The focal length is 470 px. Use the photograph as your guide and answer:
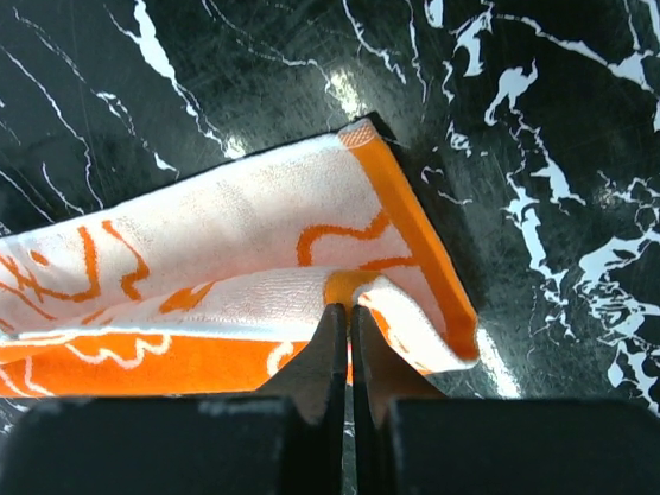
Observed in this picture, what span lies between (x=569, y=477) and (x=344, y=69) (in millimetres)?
158

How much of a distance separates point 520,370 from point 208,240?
168mm

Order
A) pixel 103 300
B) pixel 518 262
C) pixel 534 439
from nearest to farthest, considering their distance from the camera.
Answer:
pixel 534 439 → pixel 518 262 → pixel 103 300

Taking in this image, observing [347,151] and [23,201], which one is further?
[23,201]

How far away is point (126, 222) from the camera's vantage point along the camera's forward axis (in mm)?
247

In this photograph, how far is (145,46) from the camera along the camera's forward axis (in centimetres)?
18.7

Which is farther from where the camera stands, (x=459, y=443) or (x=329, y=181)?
(x=329, y=181)

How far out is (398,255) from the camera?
0.665 ft

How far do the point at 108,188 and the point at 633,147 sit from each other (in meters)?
0.232

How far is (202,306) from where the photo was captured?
0.696 ft

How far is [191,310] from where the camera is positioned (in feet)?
0.706

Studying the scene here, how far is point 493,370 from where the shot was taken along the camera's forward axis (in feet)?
0.752

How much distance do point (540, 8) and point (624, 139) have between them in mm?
51

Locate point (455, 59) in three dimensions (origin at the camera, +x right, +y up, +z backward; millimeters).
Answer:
(41, 62, -151)

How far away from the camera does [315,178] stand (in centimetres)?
19.4

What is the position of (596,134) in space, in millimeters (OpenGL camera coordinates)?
(89, 38, -150)

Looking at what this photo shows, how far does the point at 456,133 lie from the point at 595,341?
0.114 m

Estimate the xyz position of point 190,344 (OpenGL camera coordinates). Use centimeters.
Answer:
(-7.8, -5.5, -26.4)

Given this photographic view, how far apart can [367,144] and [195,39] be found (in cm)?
7.6

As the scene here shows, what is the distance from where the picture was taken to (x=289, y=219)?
0.211 m

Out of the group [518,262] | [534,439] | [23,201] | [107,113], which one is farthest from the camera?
[23,201]

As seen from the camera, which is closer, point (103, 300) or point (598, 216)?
point (598, 216)

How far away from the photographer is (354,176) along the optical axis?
0.615 ft
